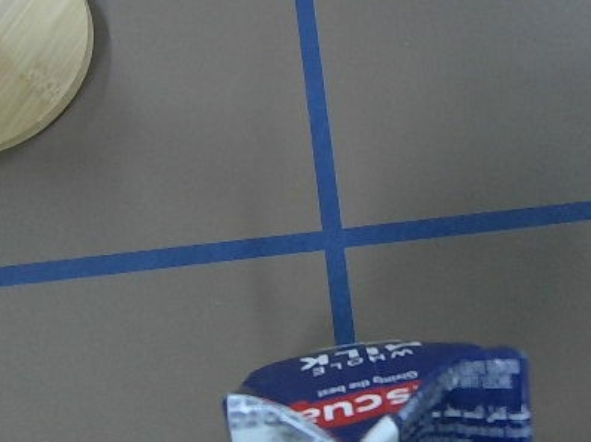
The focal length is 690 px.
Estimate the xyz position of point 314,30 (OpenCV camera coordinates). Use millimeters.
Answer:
(10, -104, 371)

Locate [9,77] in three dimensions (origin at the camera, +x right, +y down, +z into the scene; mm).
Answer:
(-144, -73, 358)

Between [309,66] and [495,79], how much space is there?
0.328 feet

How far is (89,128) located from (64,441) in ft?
0.50

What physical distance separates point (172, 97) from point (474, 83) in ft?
0.53

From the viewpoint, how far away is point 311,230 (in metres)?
0.35

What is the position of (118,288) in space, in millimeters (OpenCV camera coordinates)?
(-86, 33, 347)

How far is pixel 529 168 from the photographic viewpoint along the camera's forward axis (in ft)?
1.15

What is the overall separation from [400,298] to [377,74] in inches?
4.70

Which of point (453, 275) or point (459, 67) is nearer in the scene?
point (453, 275)

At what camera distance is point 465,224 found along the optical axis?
34.6 centimetres

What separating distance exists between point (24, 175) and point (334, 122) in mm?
160

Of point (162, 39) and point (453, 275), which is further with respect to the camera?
point (162, 39)

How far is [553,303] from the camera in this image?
0.34m

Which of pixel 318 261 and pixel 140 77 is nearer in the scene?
pixel 318 261

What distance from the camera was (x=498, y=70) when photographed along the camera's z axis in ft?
1.19

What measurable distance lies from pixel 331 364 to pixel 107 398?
6.81 inches

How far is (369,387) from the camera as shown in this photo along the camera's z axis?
18.0 cm

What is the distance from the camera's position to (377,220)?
0.35 meters

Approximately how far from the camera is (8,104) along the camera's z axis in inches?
13.97

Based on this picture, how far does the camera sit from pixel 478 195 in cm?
34.9
